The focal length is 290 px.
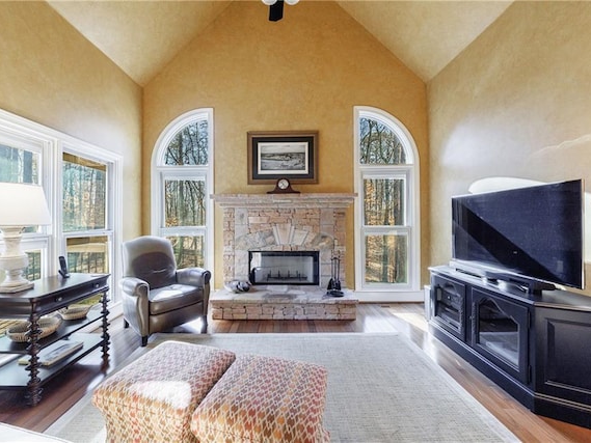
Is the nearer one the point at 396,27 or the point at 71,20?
the point at 71,20

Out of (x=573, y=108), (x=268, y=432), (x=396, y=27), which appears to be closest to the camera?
(x=268, y=432)

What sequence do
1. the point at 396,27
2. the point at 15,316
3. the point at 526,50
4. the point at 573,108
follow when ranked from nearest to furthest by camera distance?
the point at 15,316 → the point at 573,108 → the point at 526,50 → the point at 396,27

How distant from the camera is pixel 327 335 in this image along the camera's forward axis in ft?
10.3

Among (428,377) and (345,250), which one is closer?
(428,377)

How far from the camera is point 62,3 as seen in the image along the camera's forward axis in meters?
2.68

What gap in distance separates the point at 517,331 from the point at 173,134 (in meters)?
4.73

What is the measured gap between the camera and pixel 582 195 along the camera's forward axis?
1.90m

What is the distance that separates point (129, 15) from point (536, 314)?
189 inches

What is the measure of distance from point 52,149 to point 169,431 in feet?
9.29

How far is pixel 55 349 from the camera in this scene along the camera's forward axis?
224 centimetres

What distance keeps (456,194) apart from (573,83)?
1.60m

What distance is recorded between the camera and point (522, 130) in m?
2.76

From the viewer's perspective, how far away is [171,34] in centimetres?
389

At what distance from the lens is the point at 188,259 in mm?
4429

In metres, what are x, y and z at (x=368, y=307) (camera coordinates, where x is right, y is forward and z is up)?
(1.03, 4.19, -1.25)

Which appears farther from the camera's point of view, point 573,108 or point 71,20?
point 71,20

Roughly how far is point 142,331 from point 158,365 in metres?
1.46

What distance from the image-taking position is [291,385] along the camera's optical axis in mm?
1415

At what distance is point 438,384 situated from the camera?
2267 millimetres

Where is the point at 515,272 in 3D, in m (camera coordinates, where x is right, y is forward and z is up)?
(1.75, 2.39, -0.41)

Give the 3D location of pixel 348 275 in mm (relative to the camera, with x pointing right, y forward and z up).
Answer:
(788, 4391, -822)

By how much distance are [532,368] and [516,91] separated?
2432 millimetres
